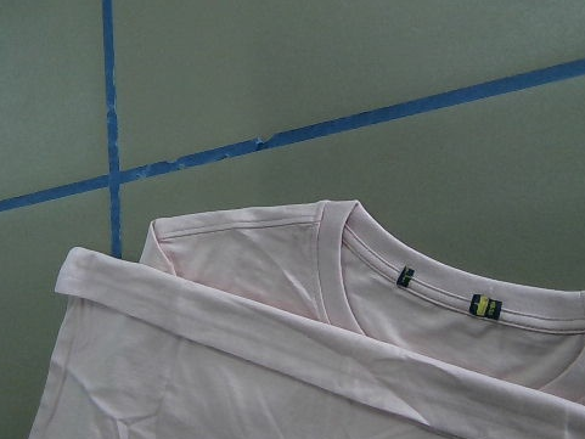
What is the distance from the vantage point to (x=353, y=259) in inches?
14.32

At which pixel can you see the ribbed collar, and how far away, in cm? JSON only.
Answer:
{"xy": [446, 280], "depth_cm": 33.9}

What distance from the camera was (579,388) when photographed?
0.303 meters

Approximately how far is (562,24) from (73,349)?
0.407 meters

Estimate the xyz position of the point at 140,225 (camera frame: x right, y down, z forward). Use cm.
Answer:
(-11.5, 0.5, 42.9)

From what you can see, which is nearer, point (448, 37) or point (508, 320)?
point (508, 320)

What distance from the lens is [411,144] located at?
365mm

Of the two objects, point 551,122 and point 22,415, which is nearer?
point 551,122

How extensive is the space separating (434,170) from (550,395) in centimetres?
14.8

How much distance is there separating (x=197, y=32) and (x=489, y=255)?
0.278 meters

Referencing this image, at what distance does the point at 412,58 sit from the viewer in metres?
0.376

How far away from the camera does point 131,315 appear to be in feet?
1.353

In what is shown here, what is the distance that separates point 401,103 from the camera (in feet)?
1.222

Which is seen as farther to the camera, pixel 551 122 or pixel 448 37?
pixel 448 37

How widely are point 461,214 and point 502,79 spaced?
0.295 feet

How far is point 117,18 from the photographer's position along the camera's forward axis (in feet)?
1.567

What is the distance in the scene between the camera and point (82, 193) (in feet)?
1.493

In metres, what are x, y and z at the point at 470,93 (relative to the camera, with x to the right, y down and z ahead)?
(0.113, -0.081, 0.357)
